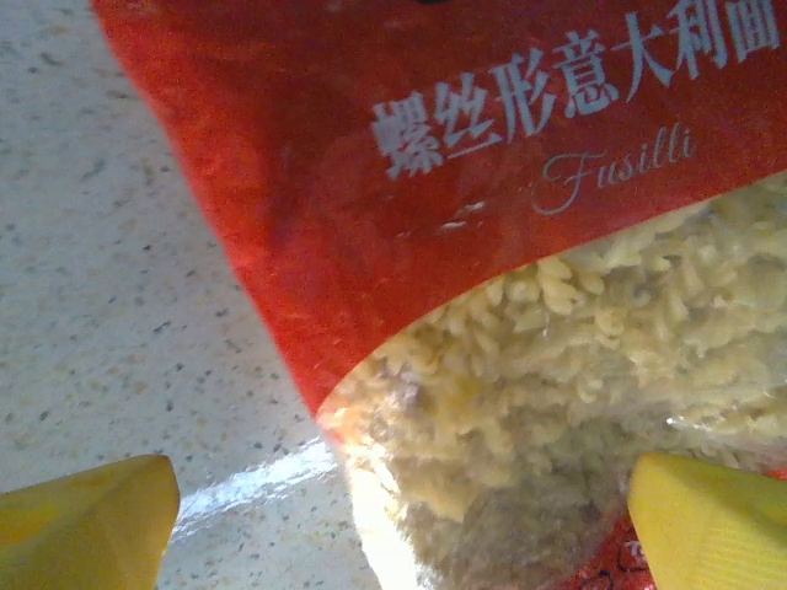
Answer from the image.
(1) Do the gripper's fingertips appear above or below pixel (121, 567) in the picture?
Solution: Above.
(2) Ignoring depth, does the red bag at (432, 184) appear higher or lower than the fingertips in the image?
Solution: Higher.
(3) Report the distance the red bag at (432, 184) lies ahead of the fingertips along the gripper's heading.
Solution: 1.9 centimetres.
